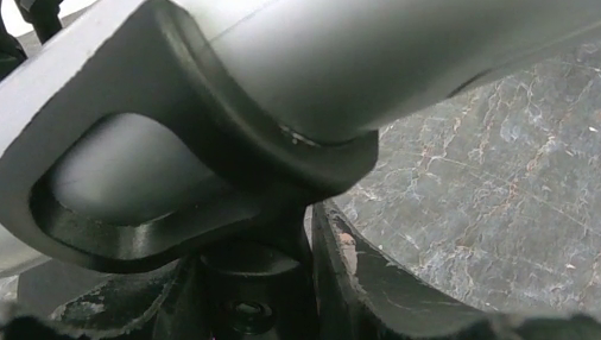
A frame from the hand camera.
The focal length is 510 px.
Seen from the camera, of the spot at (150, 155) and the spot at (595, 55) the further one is the spot at (595, 55).
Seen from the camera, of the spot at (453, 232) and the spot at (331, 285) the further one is the spot at (453, 232).
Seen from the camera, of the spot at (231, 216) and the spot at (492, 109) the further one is the spot at (492, 109).
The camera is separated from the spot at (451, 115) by 393 millimeters.
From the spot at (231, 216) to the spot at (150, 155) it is 13 millimeters.
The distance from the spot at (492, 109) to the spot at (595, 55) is 119 millimeters.
